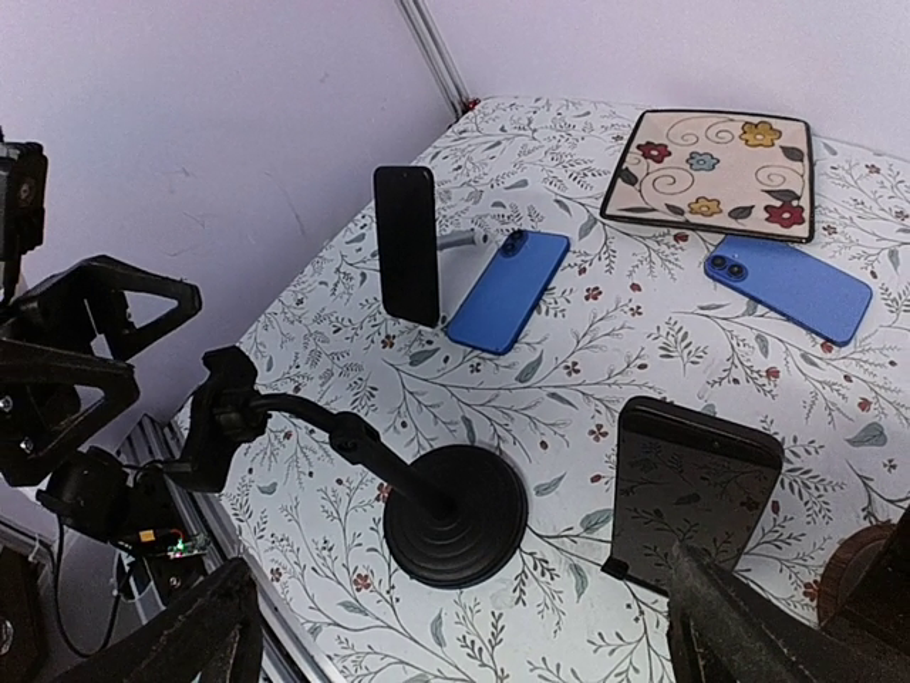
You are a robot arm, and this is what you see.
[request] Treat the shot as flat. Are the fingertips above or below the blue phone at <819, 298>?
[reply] below
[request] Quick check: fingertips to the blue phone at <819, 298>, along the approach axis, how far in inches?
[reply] about 9.2 in
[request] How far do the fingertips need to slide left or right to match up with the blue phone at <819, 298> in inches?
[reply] right by 11.5 in
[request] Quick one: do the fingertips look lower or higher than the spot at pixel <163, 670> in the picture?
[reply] higher
